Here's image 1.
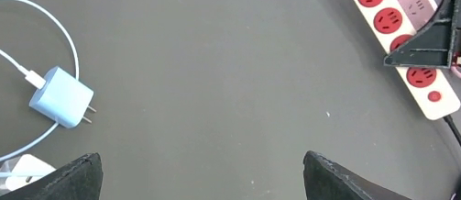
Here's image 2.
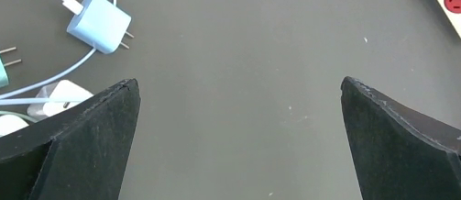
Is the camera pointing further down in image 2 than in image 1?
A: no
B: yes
B
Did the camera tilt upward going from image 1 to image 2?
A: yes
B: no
B
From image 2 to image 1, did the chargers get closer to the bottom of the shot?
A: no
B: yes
B
